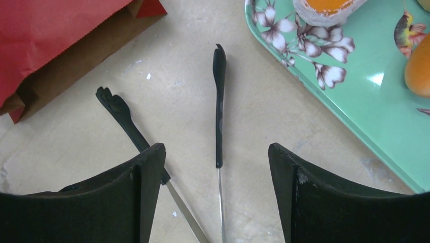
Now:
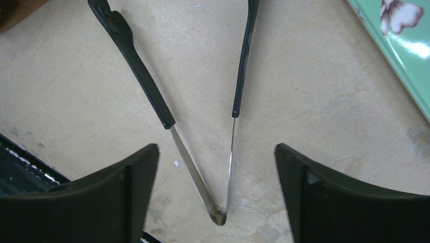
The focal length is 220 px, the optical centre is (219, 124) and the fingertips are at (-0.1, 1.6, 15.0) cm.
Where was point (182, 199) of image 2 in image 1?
out of view
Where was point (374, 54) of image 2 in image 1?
[319, 104]
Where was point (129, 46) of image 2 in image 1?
[126, 120]
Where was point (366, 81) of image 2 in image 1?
[319, 125]
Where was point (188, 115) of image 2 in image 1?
[180, 170]
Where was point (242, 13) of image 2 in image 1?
[214, 85]
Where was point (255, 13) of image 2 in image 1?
[223, 84]
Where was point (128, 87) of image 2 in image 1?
[128, 152]
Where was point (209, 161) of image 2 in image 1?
[203, 208]
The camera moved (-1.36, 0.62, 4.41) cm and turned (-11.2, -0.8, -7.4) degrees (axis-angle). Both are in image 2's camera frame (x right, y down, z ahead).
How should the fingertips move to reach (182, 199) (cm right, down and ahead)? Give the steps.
Match in image 1: out of view, so can't triangulate
Estimated depth ≈ 23.7 cm
Right of the camera = (x − centre x) × depth ÷ focal length = (182 − 219) × 23.7 ÷ 220 = -4.0 cm
Down from the camera = (y − centre y) × depth ÷ focal length = (199 − 124) × 23.7 ÷ 220 = 8.1 cm
From the fingertips = (right, down, depth) − fingertips = (-4.0, 8.1, 23.7) − (-0.1, 1.6, 15.0) = (-3.9, 6.5, 8.7) cm
Would the fingertips close on that exact spot? no
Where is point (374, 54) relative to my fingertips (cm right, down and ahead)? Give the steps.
Match in image 1: (319, 104)
Lens distortion: small
Corrected for the turn = (319, 104) rotated by (11.2, 0.8, 7.4) degrees = (331, 73)
Parallax in x = 331 − 374 = -43 px
Pixels from centre = 331 − 219 = 112 px
Depth = (focal length × move right − pixels from centre × move ahead) ÷ parallax = (220 × (-1.36) − 112 × 4.41) ÷ (-43) = (-299.2 − 493.92) ÷ (-43) = -793.12 ÷ (-43) = 18.4 cm
Right of the camera ≈ 13.3 cm
Down from the camera ≈ -6.0 cm
From the fingertips = (right, down, depth) − fingertips = (13.3, -6.0, 18.4) − (-0.1, 1.6, 15.0) = (13.4, -7.6, 3.4) cm
Would the fingertips close on that exact spot? no
